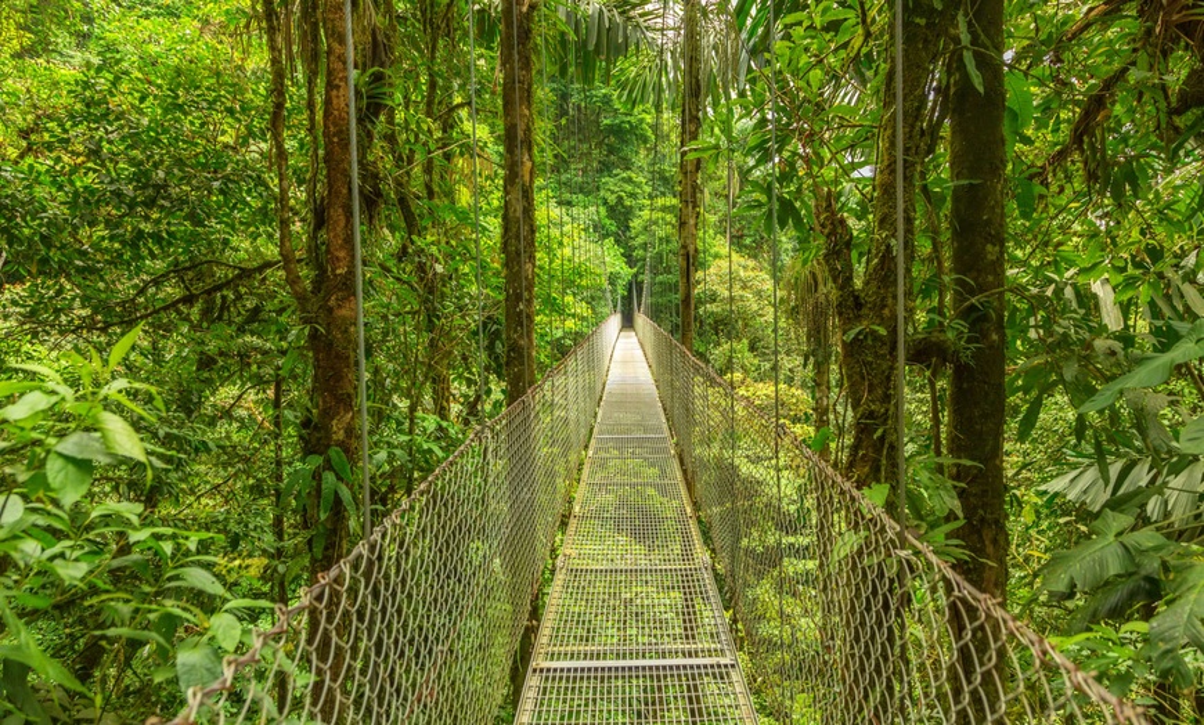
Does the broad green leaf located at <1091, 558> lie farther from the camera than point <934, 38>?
no
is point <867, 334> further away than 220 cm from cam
yes
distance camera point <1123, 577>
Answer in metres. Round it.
3.48 m
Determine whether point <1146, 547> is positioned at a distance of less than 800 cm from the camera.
yes
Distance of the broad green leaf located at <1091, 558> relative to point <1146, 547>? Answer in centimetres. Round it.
23 cm
